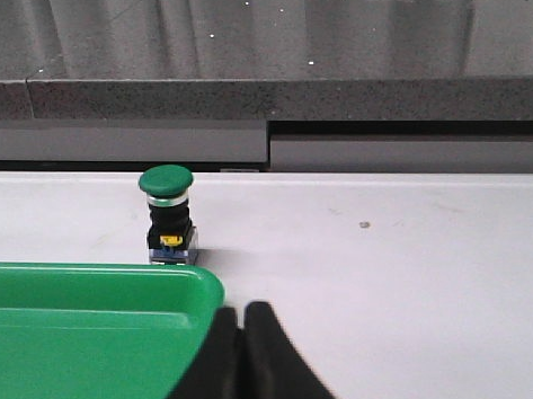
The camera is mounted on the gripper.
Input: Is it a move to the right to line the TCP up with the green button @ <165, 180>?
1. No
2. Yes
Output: 1.
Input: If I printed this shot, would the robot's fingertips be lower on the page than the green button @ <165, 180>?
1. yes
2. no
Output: 1.
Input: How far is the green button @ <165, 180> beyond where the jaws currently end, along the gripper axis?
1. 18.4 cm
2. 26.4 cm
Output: 2.
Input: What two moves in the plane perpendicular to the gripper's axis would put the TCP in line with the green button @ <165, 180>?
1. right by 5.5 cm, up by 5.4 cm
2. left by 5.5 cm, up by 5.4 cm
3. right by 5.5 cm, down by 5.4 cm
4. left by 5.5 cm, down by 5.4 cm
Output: 4.
